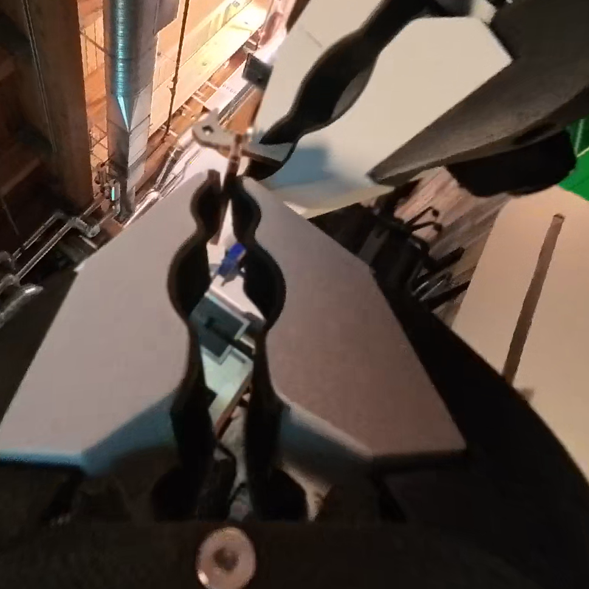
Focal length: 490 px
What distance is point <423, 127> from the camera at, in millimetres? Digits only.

116

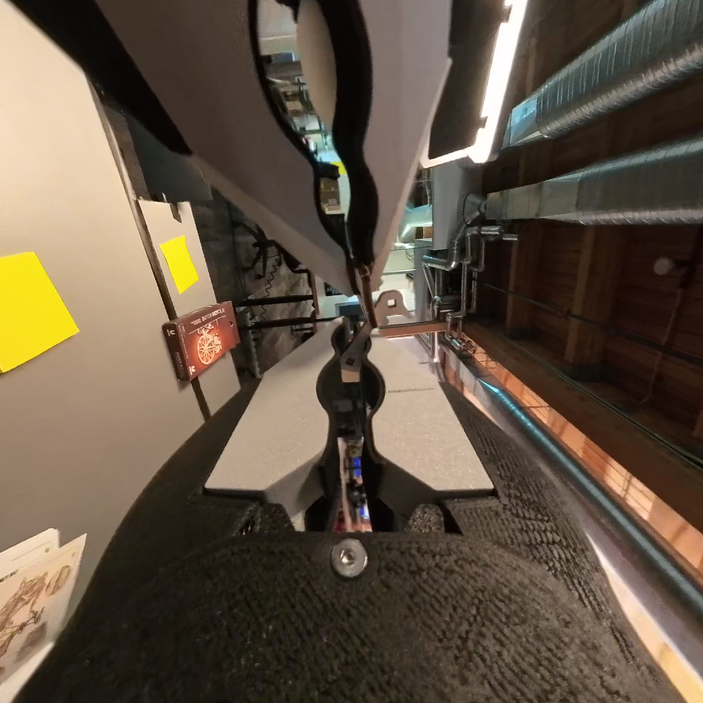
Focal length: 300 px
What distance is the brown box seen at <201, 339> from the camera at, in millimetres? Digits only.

513

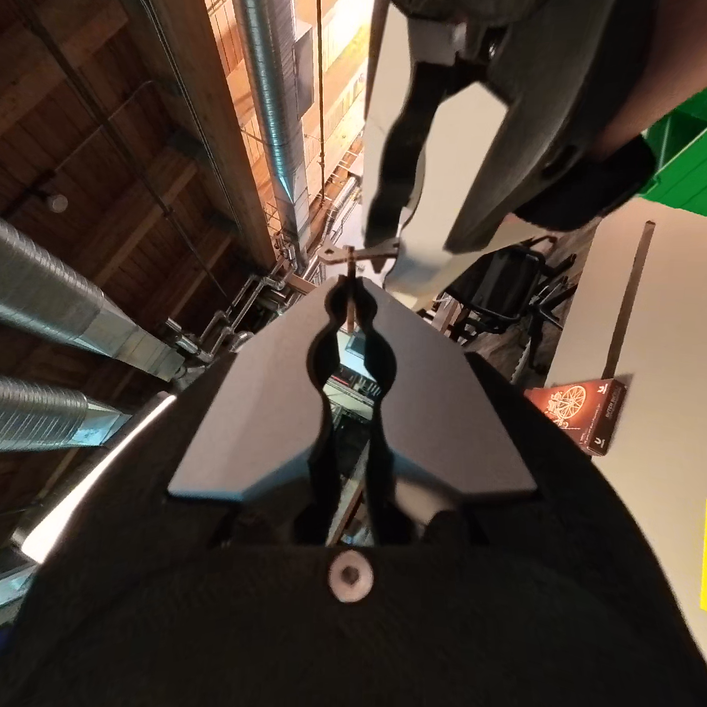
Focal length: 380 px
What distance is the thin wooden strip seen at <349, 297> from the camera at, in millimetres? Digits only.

127

